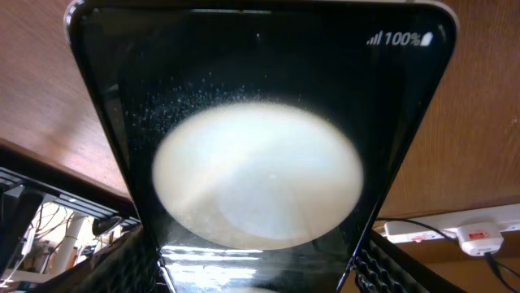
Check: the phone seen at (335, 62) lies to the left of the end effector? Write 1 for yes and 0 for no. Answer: 0
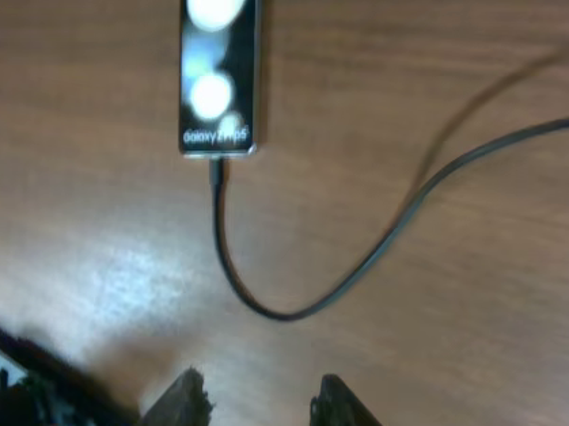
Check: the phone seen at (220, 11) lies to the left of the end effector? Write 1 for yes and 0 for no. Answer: 1
